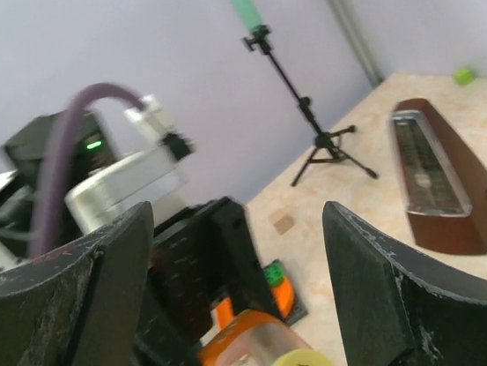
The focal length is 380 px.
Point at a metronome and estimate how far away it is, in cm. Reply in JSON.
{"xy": [452, 196], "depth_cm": 44.5}
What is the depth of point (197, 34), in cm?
79.4
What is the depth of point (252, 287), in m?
0.235
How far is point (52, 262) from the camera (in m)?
0.086
